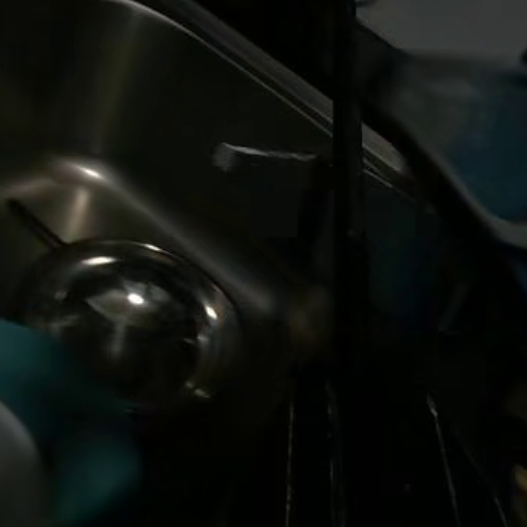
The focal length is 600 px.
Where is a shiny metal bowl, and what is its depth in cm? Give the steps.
Position in the image: (128, 315)
Edge pixels: (56, 252), (224, 383)
Size in pixels = √((224 - 56)² + (383 - 252)²) = 213 px
Actual size ≈ 16.1 cm
Depth = focal length · actual size / size in pixels = 600 · 16.1 / 213 = 45.4 cm
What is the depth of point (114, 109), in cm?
54.1
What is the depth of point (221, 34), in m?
0.525
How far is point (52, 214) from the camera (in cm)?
53.4
